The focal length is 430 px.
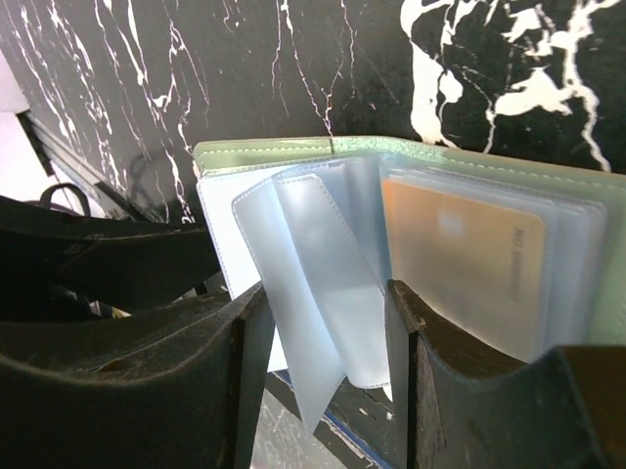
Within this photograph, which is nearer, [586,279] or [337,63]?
[586,279]

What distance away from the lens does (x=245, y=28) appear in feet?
0.566

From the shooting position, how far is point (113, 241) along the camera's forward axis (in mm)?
184

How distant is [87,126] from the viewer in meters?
0.409

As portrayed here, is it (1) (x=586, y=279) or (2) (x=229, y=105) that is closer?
(1) (x=586, y=279)

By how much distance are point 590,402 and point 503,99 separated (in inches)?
3.79

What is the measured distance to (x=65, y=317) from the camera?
0.605 ft

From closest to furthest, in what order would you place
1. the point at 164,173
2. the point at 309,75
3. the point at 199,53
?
the point at 309,75, the point at 199,53, the point at 164,173

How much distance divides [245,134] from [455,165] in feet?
0.383

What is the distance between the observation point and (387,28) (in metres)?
0.124

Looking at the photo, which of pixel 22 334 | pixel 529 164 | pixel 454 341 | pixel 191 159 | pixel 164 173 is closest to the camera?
pixel 454 341

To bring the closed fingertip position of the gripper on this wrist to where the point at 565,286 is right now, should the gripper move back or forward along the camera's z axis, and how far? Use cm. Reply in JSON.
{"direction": "back", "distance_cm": 4.2}

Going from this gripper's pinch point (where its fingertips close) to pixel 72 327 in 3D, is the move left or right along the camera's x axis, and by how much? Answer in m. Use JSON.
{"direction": "left", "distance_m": 0.084}

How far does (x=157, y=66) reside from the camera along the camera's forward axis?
247 millimetres

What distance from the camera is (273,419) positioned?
432 millimetres

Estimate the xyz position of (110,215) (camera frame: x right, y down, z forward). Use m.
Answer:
(-0.221, -0.021, 0.484)

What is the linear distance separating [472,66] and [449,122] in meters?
0.018

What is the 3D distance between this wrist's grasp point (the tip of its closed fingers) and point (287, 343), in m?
0.028

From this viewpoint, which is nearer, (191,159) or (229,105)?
(229,105)

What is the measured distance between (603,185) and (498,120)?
0.102 feet

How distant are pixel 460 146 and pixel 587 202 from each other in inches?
1.56

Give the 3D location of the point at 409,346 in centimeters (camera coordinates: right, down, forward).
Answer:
(2.1, 2.5, 9.1)

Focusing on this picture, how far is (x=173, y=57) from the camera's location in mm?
227

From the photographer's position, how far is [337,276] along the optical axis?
155mm

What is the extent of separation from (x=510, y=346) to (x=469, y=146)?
0.063m

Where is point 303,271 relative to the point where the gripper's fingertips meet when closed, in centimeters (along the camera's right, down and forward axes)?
(-0.9, -0.5, 1.0)

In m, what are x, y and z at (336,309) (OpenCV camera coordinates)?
(0.010, 0.029, 0.163)
